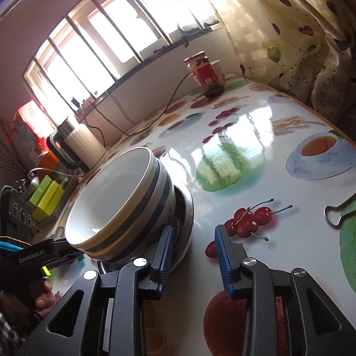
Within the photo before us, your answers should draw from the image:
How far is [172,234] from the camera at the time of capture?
0.103m

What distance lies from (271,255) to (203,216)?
0.082 m

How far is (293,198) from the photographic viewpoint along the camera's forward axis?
123mm

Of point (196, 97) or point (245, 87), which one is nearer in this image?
point (245, 87)

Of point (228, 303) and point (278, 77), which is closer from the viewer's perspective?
point (228, 303)

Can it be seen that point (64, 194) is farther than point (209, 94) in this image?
Yes

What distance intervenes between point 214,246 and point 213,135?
19.2 centimetres

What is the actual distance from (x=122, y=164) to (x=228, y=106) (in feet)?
0.890

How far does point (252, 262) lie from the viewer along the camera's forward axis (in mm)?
69

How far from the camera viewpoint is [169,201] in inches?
5.04

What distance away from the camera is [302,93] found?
0.341 meters

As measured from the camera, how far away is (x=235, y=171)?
0.190 m

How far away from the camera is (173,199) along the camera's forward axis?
0.136m

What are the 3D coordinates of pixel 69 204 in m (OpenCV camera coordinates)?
(-0.409, 0.093, 0.528)

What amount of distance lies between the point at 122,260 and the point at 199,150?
0.204 metres

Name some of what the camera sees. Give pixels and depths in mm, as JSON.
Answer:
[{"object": "metal bowl", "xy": [187, 214], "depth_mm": 131}]

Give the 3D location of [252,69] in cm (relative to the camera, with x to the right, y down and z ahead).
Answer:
(23.7, -37.3, 43.8)

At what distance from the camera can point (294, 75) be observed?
332mm
